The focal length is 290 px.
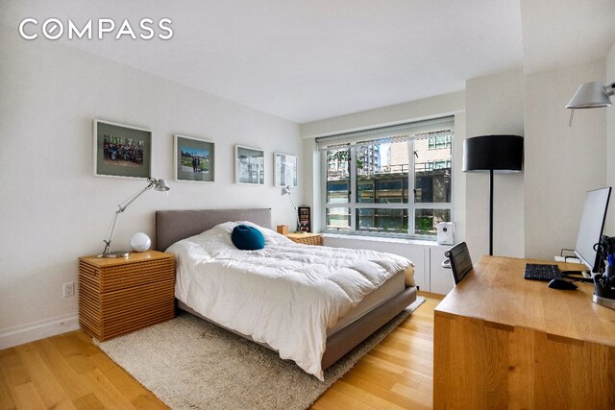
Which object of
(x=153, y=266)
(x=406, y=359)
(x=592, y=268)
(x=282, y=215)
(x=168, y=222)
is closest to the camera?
(x=592, y=268)

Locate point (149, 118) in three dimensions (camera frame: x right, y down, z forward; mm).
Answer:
(-1717, -940, 3199)

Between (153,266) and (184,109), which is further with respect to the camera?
(184,109)

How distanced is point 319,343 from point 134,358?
4.55 ft

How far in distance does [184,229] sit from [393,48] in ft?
9.36

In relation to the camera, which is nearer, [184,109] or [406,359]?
[406,359]

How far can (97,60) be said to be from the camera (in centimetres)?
281

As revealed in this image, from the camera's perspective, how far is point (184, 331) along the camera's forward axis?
8.42ft

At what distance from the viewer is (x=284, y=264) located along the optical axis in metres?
2.55

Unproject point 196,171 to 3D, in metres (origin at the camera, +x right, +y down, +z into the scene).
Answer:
(-1.37, -0.41, 3.62)

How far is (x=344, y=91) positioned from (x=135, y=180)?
2636 mm

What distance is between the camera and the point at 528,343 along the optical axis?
945 mm

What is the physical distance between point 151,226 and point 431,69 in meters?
3.43

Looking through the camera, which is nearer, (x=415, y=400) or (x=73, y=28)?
(x=415, y=400)

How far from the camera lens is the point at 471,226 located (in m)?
3.38

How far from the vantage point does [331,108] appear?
4422mm

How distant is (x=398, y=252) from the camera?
4.00m

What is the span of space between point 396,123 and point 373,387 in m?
3.51

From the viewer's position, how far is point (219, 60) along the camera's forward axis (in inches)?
114

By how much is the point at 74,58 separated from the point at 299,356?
3192mm

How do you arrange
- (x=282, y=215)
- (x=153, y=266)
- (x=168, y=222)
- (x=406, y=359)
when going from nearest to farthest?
(x=406, y=359)
(x=153, y=266)
(x=168, y=222)
(x=282, y=215)

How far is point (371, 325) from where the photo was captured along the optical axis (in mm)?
2322

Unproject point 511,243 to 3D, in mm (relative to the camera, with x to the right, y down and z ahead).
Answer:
(2178, 410, 3141)
